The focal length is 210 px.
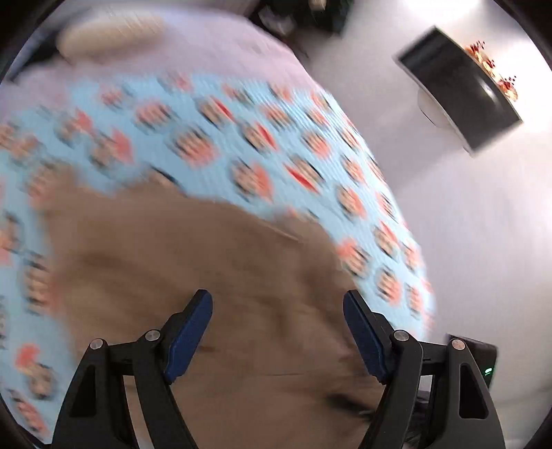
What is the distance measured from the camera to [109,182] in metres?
0.230

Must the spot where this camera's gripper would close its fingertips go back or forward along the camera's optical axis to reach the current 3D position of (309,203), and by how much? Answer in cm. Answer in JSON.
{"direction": "forward", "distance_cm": 28.0}

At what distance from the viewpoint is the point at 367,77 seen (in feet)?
3.435

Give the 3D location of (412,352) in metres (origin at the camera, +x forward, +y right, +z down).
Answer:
(0.061, 0.052, 0.045)

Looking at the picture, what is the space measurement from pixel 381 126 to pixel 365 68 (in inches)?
18.04

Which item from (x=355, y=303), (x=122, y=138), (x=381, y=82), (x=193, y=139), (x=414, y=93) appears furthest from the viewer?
(x=381, y=82)

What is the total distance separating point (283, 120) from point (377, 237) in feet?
1.180

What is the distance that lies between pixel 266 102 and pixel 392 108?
102.1 centimetres

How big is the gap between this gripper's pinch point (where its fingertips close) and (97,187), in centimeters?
29.2

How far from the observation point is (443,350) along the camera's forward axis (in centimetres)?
6.1

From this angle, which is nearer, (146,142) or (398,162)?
(146,142)

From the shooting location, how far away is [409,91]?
0.875 metres

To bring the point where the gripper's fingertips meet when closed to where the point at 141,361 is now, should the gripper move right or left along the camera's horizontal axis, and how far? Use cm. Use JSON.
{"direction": "left", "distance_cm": 5.0}

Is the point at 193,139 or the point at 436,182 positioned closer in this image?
the point at 193,139

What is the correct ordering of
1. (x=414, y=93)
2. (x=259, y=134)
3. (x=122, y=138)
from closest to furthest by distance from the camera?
(x=122, y=138) < (x=259, y=134) < (x=414, y=93)

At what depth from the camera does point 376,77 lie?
1002mm

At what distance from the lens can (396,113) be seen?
1.002 m

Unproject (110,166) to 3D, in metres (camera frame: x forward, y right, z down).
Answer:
(0.236, -0.255, -0.104)

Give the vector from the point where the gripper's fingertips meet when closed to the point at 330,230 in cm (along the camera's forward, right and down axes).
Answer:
(27.7, 10.3, -4.5)

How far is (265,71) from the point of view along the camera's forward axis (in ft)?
1.780

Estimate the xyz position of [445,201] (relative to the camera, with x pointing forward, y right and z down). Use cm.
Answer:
(91.8, 95.2, -19.3)

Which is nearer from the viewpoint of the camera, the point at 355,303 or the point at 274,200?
the point at 355,303

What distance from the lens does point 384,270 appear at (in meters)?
0.442

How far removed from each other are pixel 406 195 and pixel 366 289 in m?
0.984

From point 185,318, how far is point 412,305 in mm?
573

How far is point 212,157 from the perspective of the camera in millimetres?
341

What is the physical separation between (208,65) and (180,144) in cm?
33.6
